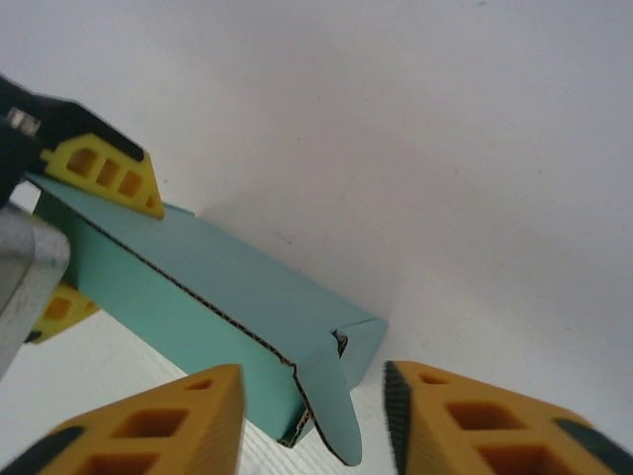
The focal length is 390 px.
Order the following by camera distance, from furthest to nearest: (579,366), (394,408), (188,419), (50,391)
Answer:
(50,391), (579,366), (394,408), (188,419)

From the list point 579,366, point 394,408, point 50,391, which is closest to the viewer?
point 394,408

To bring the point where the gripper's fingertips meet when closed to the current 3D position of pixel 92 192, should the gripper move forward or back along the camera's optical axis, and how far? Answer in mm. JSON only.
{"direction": "forward", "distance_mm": 46}

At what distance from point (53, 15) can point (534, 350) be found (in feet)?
1.552

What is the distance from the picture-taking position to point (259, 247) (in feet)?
0.807

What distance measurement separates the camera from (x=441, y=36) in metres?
0.242

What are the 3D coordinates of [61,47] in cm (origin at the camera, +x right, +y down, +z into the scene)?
(-23.2, -17.1, 34.5)

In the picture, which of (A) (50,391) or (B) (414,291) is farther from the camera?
(A) (50,391)

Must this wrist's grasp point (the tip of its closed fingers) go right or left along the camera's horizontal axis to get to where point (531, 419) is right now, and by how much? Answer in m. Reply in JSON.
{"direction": "right", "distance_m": 0.035}

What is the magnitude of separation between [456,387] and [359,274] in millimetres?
148

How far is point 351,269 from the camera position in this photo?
0.226 meters

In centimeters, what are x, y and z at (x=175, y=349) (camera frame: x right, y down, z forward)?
(-4.8, 3.8, 12.8)

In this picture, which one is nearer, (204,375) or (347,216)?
(204,375)

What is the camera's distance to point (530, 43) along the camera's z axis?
22.5 cm

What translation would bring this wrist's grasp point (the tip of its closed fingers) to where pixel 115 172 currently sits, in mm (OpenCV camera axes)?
(-78, -60, 51)

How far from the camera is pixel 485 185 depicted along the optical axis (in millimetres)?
215

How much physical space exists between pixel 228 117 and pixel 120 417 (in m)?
0.240

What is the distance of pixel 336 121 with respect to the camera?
250 mm

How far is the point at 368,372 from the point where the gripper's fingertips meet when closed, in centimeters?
12.6

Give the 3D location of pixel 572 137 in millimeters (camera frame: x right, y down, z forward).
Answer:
(137, -54, 207)

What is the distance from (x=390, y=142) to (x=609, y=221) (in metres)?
0.123

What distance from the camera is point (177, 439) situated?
0.061m

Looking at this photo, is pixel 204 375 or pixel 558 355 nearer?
pixel 204 375

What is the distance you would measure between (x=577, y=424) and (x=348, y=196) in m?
0.183

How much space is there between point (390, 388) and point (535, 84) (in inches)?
8.06

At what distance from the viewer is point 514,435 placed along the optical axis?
0.060 meters

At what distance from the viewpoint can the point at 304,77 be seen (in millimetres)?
265
